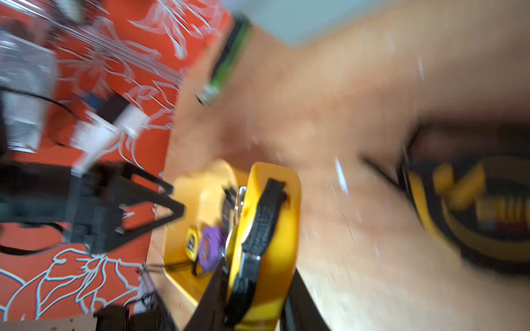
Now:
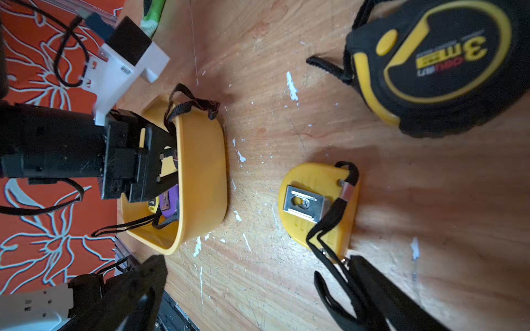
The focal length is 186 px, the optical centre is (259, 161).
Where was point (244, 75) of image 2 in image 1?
[293, 151]
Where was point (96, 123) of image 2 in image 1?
moved
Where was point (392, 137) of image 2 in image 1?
[450, 252]
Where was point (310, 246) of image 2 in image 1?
out of view
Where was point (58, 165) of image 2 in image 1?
moved
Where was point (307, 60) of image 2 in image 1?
[357, 156]
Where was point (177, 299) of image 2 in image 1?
out of view
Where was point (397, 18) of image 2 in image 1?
[453, 160]
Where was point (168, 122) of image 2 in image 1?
moved
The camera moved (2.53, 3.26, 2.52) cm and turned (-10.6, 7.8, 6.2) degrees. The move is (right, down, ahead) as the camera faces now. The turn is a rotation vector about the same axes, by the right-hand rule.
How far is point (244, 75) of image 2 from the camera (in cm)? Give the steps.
Same point in image 1: (293, 151)
Lens distortion: small, but non-square pixels can throw off triangulation
Depth ≈ 21.2 cm
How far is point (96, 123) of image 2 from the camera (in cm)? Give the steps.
Same point in image 1: it moved, so can't triangulate
Depth ≈ 17.4 cm
